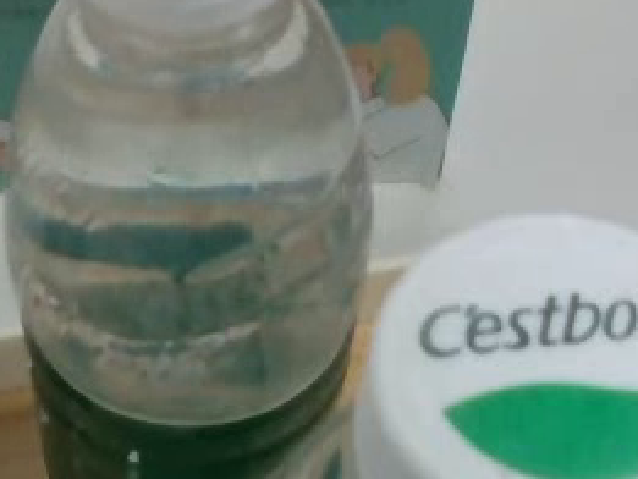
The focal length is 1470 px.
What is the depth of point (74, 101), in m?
0.201
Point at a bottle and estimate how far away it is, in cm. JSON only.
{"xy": [189, 189], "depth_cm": 20.5}
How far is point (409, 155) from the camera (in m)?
0.381
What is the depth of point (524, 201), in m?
0.389
